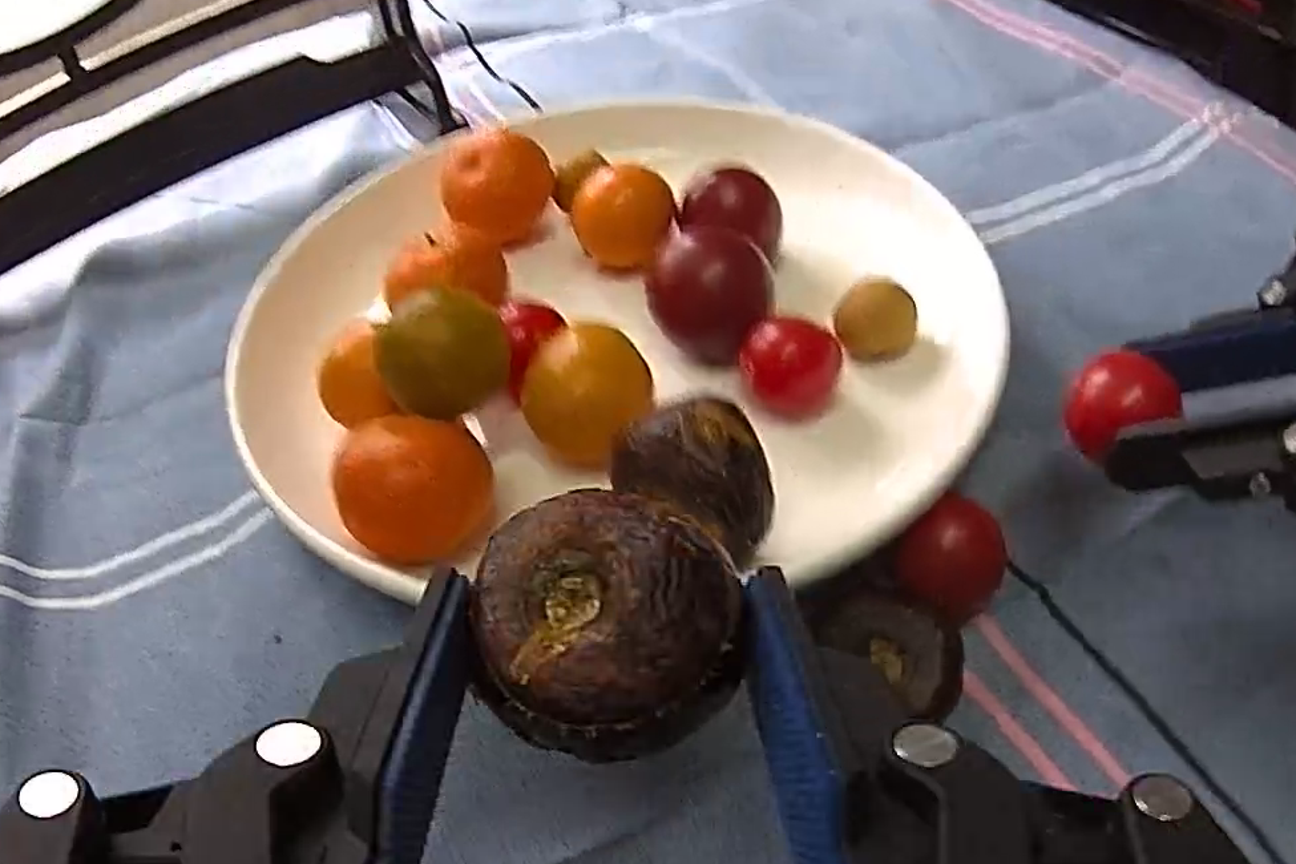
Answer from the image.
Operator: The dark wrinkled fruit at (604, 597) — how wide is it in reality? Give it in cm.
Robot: About 3.6 cm across.
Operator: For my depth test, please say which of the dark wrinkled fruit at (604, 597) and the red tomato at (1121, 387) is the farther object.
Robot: The red tomato is the more distant one.
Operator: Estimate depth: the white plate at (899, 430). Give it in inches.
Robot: The white plate at (899, 430) sits about 9.1 in away.
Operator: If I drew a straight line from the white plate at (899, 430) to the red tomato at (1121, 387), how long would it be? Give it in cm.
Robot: Straight line: 7.8 cm.
